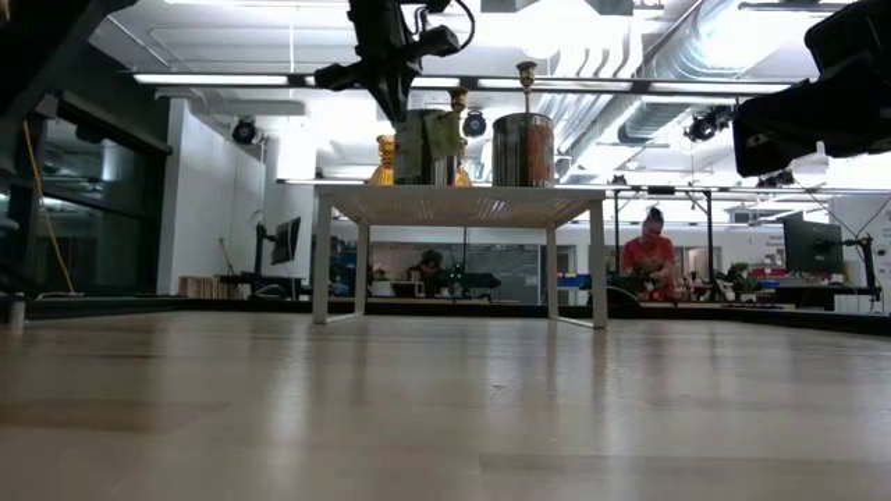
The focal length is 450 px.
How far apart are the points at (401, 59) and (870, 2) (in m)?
0.428
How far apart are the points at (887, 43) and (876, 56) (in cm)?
0.9
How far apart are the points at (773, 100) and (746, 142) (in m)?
0.112
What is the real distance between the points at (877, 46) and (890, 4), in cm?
2.7
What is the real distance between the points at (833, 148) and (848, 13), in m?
0.100
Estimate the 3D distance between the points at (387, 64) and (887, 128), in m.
0.477
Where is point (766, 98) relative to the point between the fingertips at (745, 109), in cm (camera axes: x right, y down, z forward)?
1.2, -0.6, -0.6
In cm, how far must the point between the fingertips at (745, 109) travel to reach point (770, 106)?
1.5
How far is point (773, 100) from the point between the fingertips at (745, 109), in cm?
1.8
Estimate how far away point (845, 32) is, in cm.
34.9
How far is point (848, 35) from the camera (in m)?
0.348
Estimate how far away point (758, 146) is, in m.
0.423
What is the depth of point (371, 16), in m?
0.534
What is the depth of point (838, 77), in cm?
32.4
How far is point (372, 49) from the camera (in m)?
0.541
